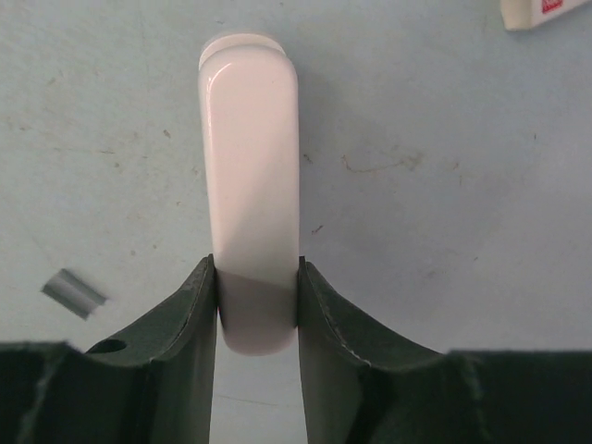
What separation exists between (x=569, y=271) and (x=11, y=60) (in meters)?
0.308

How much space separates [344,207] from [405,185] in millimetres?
32

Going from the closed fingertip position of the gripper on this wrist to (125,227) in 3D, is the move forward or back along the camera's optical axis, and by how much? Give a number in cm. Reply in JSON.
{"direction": "forward", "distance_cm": 2.8}

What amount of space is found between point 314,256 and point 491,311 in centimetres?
12.6

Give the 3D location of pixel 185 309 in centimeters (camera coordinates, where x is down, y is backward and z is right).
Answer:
(2.1, -9.2, -2.6)

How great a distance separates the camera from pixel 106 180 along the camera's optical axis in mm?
165

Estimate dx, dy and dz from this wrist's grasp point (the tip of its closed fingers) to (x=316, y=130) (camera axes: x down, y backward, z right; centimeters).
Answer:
(-5.7, -2.9, 2.3)

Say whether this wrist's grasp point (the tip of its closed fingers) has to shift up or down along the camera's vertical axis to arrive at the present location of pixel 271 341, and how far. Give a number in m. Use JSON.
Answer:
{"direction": "down", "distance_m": 0.025}

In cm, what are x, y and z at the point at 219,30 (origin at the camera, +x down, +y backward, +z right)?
(-7.4, -15.2, -3.0)

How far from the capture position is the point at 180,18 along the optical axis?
0.147 meters

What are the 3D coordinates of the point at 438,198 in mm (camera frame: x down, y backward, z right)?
(-12, -209, 72)

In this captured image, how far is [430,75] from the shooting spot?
0.589 feet

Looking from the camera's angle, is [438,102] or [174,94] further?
[438,102]

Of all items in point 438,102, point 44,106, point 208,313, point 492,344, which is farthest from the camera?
point 492,344

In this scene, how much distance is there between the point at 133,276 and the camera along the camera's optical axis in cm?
18.8

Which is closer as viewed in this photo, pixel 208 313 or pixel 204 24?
pixel 208 313

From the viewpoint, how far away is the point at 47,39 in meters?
0.139

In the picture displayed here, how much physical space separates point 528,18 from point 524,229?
11.4 cm

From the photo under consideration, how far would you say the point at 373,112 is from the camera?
18.1 cm

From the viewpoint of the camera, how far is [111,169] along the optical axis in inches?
6.47

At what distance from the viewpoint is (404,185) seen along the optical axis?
20.1 centimetres

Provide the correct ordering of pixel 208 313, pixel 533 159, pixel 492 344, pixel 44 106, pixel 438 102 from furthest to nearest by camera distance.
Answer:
pixel 492 344 → pixel 533 159 → pixel 438 102 → pixel 44 106 → pixel 208 313

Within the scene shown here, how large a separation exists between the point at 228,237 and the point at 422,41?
12.0cm

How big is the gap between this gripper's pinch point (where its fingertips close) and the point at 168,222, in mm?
57

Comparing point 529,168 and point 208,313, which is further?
point 529,168

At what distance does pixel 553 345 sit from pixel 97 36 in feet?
1.061

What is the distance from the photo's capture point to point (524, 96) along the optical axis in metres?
0.195
